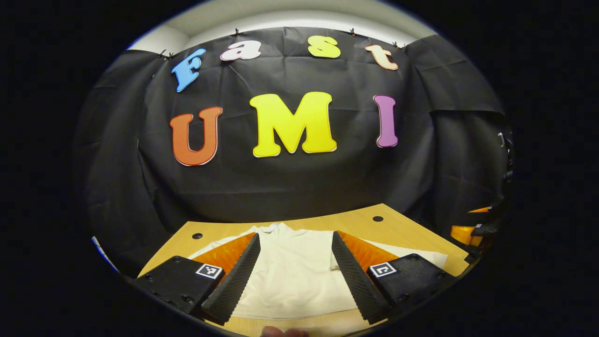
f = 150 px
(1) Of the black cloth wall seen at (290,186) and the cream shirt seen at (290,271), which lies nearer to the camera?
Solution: cream shirt
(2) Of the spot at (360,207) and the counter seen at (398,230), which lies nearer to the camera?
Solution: counter seen at (398,230)
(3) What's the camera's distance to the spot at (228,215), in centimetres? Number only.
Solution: 61.5
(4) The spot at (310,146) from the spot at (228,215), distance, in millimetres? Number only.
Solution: 504
